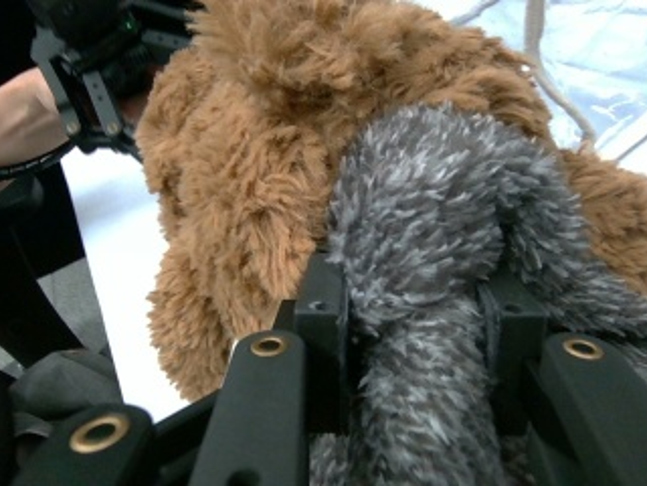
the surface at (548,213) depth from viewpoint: 0.084 meters
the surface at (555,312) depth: 0.084 meters
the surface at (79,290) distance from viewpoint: 1.646 meters
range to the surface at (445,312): 0.074 meters
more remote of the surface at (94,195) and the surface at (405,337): the surface at (94,195)
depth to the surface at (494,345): 0.070 meters
